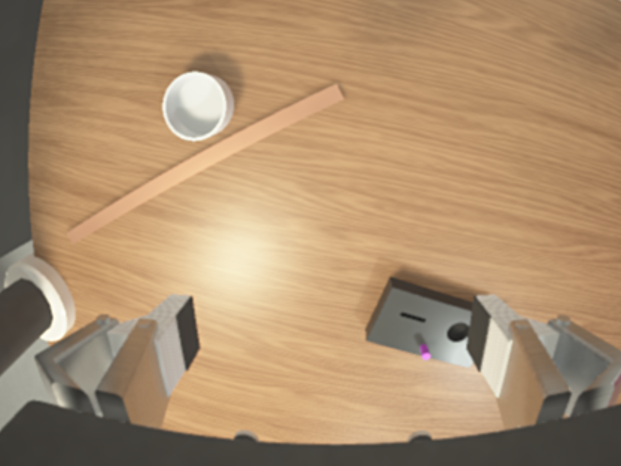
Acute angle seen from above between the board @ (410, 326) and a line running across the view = 19°
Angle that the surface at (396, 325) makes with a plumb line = 89°
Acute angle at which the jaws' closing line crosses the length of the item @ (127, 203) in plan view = 25°
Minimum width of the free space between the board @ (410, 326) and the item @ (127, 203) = 5 inches
